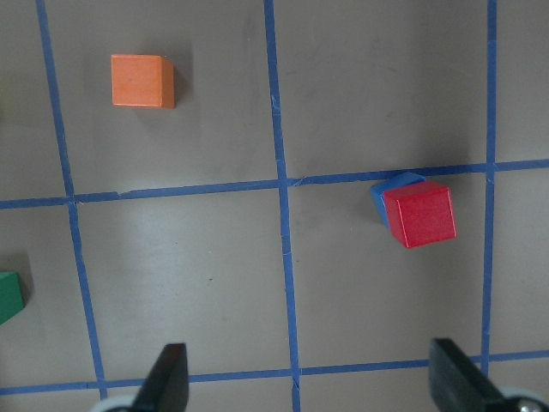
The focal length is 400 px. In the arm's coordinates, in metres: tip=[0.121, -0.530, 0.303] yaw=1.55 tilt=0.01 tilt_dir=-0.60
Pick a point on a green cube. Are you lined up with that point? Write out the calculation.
Green cube: at (10, 291)
Spot straight below the gripper: (288, 225)
Offset right in the picture: about -0.325 m
Offset up in the picture: about -0.070 m
Picture right, in the arm's axes = (cos(yaw), sin(yaw)) = (cos(1.55), sin(1.55)) = (0.021, 1.000)
Picture up, in the arm's axes = (-sin(yaw), cos(yaw)) = (-1.000, 0.021)
Move = offset right * picture right + offset up * picture up = -0.325 * (0.021, 1.000) + (-0.070) * (-1.000, 0.021) = (0.063, -0.326) m
New position = tip + move = (0.121, -0.530) + (0.063, -0.326) = (0.184, -0.856) m
Length of the move = sqrt(0.063^2 + (-0.326)^2) = 0.332 m
Lined up (within 0.02 m)? 0.332 >= 0.02, so no
